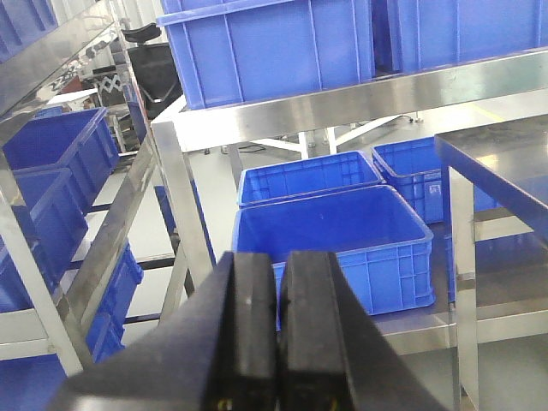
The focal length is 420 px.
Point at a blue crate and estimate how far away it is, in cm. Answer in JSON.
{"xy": [241, 50], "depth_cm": 68.7}
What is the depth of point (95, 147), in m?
1.178
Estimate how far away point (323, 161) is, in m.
1.455
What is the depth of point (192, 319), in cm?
7.8
